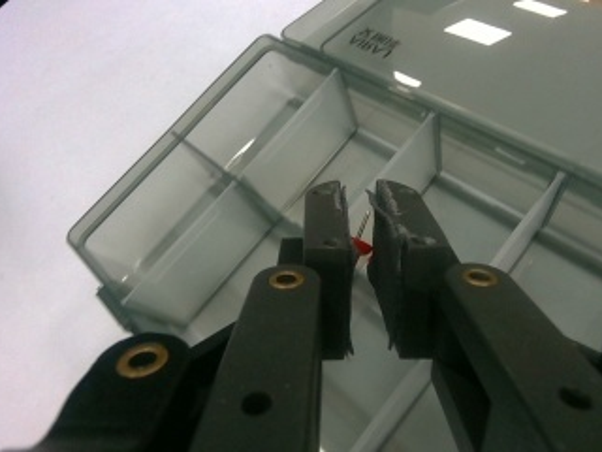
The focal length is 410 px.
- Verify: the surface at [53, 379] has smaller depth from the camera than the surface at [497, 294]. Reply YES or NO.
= NO
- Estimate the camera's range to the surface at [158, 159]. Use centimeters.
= 19.1
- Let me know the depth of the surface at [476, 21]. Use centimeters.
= 21.2
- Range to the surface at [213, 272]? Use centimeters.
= 18.3
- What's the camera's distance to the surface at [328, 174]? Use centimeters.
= 20.0
